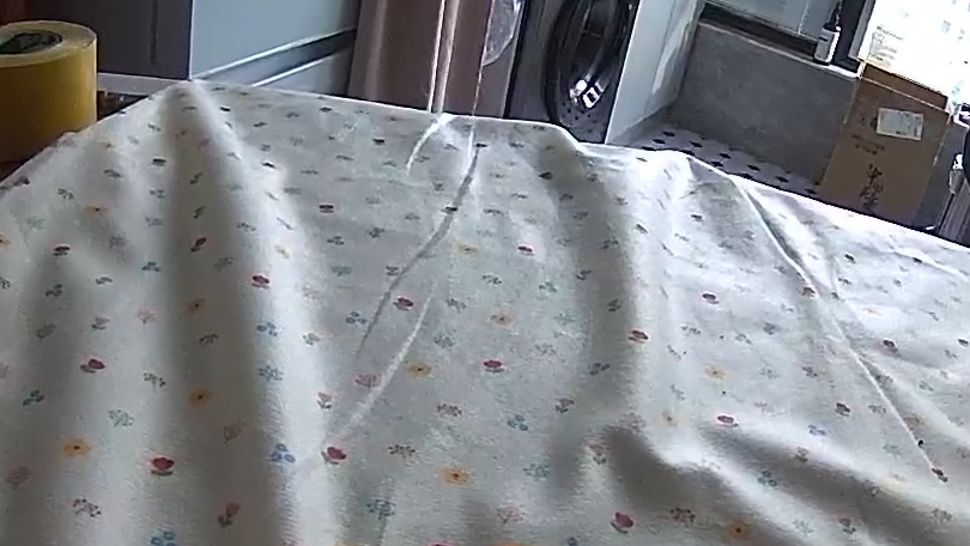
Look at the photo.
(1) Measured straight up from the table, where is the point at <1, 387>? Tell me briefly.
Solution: Relative to the table, the height of the point at <1, 387> is 0.0 cm.
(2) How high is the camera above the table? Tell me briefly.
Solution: The camera is 17.8 cm above the table.
